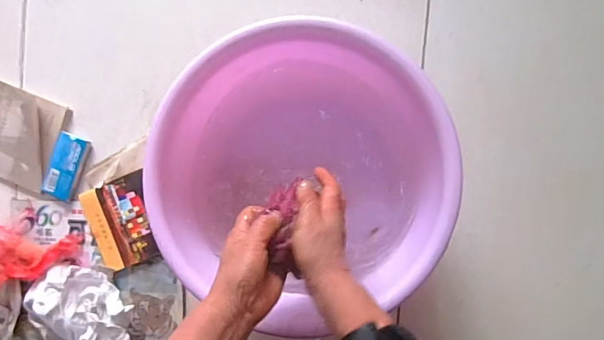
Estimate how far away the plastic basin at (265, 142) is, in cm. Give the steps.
Edge pixels: (143, 170), (463, 170)
True size ≈ 40.5 cm
Size in pixels = 463 − 143 = 320 px
Focal length ≈ 440 px
Depth = focal length × true size / size in pixels = 440 × 40.5 / 320 = 55.7 cm
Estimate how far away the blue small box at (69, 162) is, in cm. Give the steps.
Edge pixels: (77, 136), (52, 199)
True size ≈ 10.1 cm
Size in pixels = √((77 − 52)² + (199 − 136)²) = 68 px
Depth = focal length × true size / size in pixels = 440 × 10.1 / 68 = 65.4 cm
